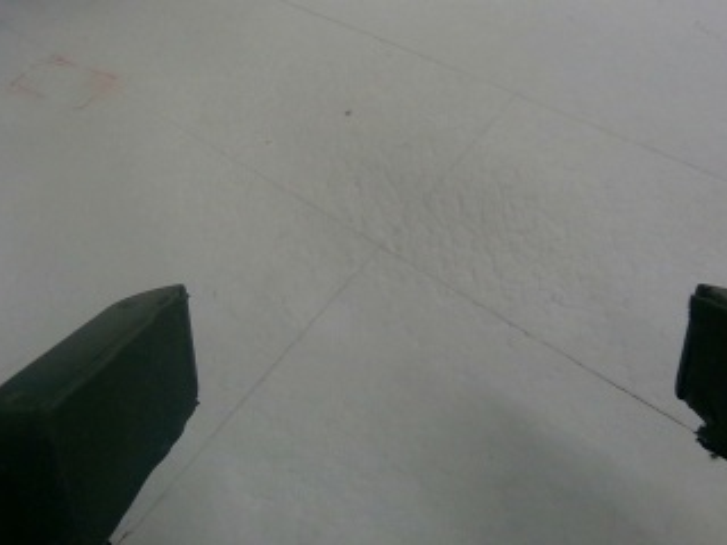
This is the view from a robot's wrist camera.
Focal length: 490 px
**Question:** The surface at column 328, row 309 from the surface at column 198, row 110, distance? In millimeters, please. Just the number.
**Answer:** 112

**Question:** How far off is the surface at column 709, row 123 from whoever took this picture? In millimeters, please. Just the number.
**Answer:** 184

**Question:** At what distance from the camera does the surface at column 71, row 78 appear? In millimeters, please. Just the number.
**Answer:** 228

**Question:** Please compare the surface at column 198, row 110 and the surface at column 266, row 521 and say which is nearer to the camera.
**Answer:** surface at column 266, row 521

**Question:** How far from the camera would you say the surface at column 328, row 309 is? In millimeters, please. Just the number.
**Answer:** 156

**Question:** What is the depth value of the surface at column 700, row 273? In millimeters, please. Just the number.
**Answer:** 152

**Question:** The surface at column 532, row 393 from the surface at column 266, row 521, distance? In millimeters, please. Just the number.
**Answer:** 79

